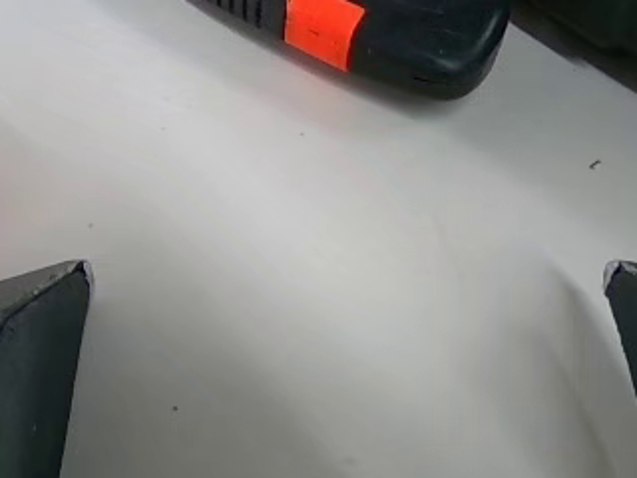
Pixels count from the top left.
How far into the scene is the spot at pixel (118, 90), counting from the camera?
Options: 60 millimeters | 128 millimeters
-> 128 millimeters
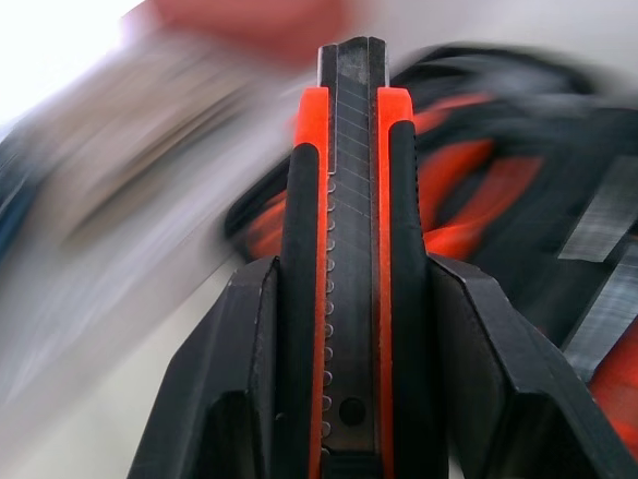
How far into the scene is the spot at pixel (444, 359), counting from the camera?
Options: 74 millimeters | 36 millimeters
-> 74 millimeters
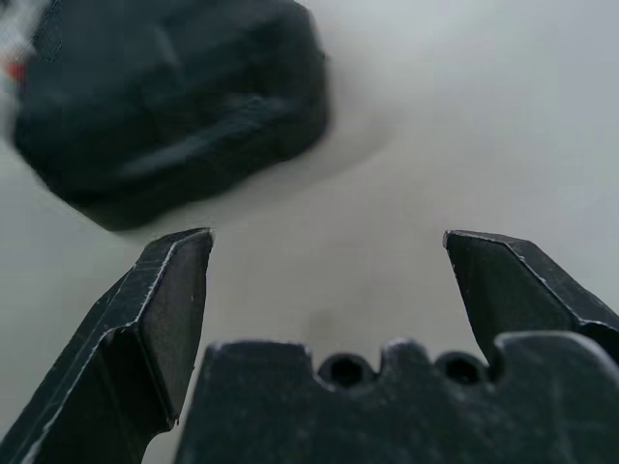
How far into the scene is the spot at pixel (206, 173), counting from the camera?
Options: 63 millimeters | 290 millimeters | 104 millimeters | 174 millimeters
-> 174 millimeters
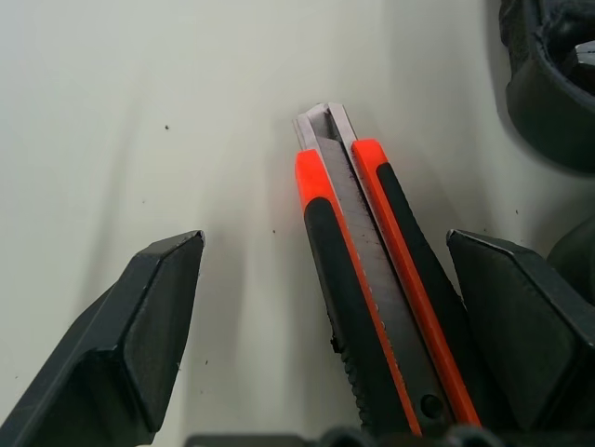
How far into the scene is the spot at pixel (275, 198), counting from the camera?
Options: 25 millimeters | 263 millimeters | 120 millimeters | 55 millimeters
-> 120 millimeters
